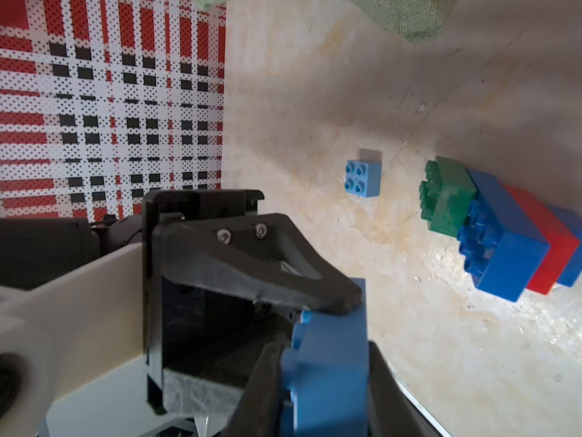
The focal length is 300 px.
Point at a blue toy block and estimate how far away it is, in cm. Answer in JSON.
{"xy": [360, 171], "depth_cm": 29.0}
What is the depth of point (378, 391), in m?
0.073
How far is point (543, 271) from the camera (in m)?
0.149
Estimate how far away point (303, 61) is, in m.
0.394
